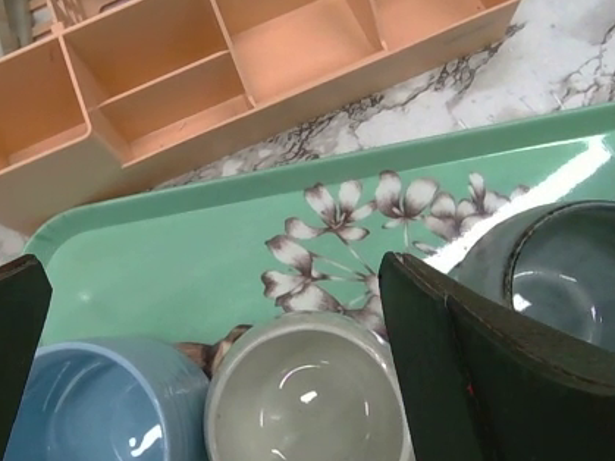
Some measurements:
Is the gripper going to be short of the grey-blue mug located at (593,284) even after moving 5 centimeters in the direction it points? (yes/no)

Yes.

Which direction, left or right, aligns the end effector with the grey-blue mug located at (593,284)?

Right.

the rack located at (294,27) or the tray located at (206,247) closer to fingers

The tray.

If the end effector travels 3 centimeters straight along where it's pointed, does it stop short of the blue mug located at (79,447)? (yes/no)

No.

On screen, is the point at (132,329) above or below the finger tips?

Below.

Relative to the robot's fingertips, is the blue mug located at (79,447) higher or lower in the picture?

Lower.

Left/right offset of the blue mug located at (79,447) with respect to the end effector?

Left by 8.0 centimeters.

